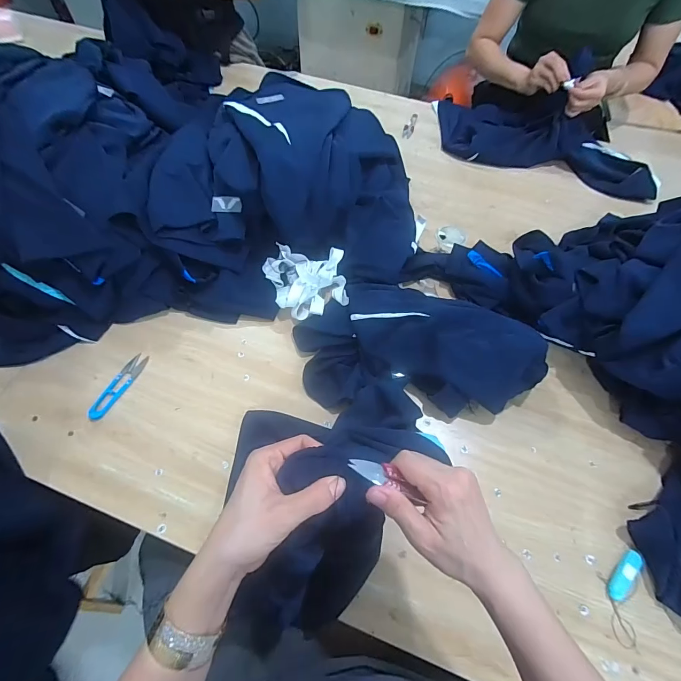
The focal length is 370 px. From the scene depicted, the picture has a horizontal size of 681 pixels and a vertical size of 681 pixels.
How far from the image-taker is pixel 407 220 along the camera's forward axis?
0.715 m

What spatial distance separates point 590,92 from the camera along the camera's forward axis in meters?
0.818

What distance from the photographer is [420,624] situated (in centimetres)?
44.4

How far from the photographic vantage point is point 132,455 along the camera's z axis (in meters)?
0.534

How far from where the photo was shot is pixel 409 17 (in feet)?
5.430

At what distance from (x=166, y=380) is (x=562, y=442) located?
0.628m

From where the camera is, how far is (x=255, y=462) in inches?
11.64

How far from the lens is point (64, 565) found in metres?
0.544

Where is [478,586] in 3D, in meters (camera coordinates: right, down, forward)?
(0.106, 0.189, 0.282)

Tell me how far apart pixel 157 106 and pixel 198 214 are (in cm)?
29.1

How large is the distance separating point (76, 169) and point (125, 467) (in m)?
0.452

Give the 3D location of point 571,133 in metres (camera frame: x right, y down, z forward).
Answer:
(0.553, -0.495, 0.878)

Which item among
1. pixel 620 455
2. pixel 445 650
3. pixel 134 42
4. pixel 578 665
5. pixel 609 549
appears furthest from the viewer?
pixel 134 42

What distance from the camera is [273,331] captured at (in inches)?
25.62

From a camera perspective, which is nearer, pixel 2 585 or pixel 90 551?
pixel 2 585

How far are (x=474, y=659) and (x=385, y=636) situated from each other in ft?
0.343

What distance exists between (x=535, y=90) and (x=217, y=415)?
992mm

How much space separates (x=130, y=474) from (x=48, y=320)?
300 millimetres

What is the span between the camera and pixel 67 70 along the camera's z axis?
0.615 m

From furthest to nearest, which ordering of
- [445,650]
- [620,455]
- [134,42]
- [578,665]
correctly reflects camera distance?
[134,42], [620,455], [445,650], [578,665]

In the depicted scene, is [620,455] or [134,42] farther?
[134,42]

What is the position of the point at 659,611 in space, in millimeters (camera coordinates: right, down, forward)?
(393, 334, 453)

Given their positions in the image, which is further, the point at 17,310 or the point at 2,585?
the point at 17,310
